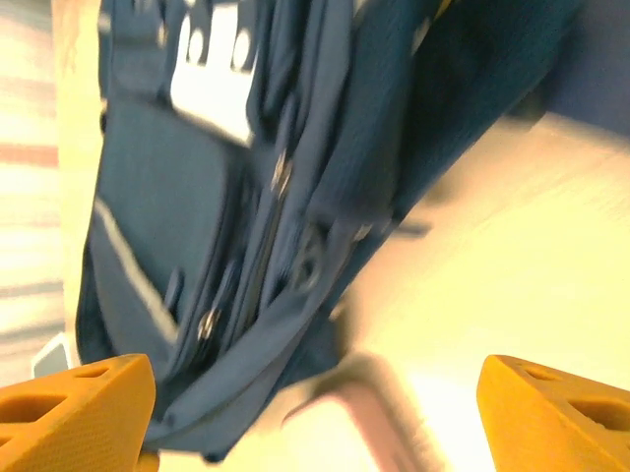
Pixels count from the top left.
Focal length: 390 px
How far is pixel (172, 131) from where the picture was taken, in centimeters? 22.9 cm
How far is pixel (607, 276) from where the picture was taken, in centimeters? 15.0 cm
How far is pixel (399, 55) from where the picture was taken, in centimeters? 11.7 cm
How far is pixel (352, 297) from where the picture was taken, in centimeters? 23.6 cm
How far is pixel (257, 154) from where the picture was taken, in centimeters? 17.5 cm
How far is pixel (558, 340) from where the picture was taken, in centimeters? 16.3 cm
